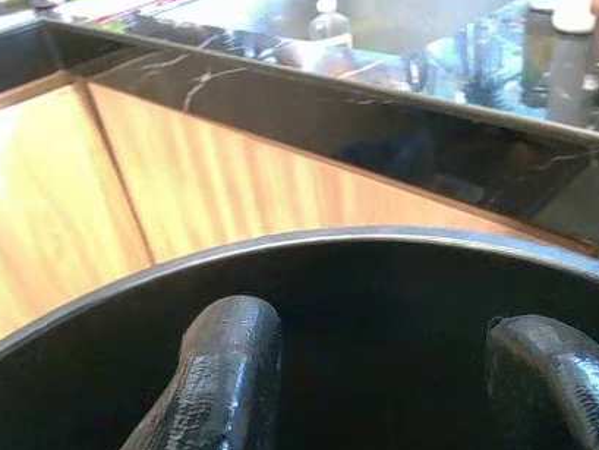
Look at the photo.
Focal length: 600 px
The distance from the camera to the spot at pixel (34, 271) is 121.9 centimetres.
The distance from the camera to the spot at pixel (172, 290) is 22.8 centimetres.
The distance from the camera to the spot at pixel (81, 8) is 110.1 centimetres.
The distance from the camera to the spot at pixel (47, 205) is 119.2 centimetres.
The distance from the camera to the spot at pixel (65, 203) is 121.2 centimetres.
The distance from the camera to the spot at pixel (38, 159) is 115.1 centimetres.
